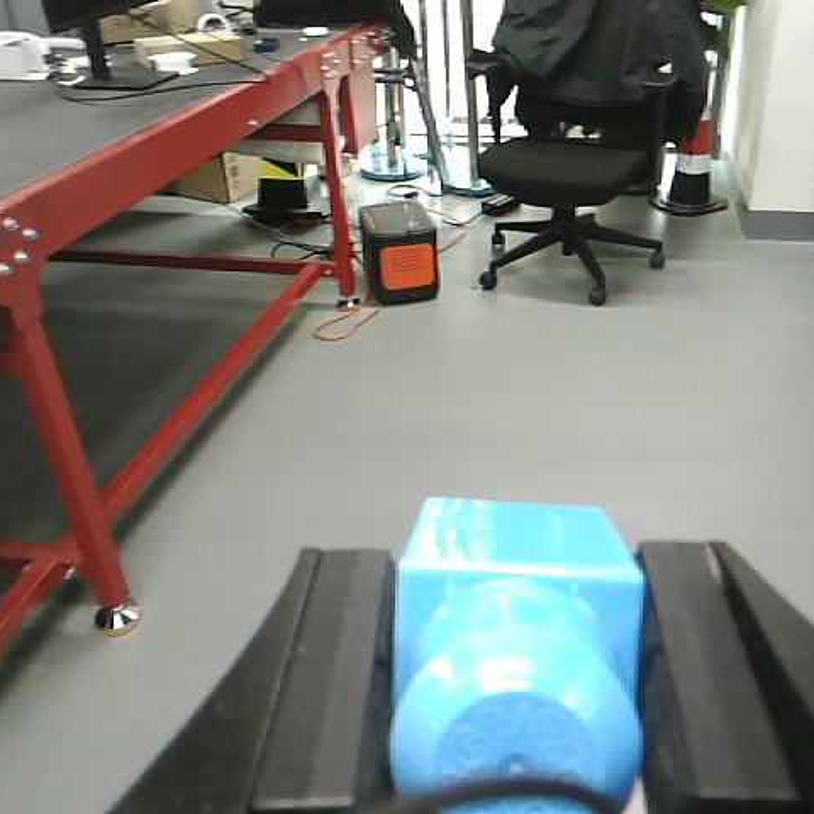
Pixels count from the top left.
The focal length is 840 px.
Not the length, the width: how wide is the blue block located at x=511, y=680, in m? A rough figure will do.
0.03
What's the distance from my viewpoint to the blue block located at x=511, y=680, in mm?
83
